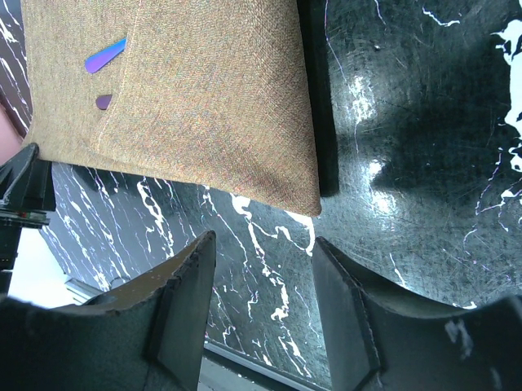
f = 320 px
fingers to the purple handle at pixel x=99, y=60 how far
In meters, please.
approx. 0.208 meters
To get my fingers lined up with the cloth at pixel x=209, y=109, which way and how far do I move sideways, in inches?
left by 1.2 inches
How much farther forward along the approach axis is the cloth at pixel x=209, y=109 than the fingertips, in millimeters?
approx. 80 millimeters
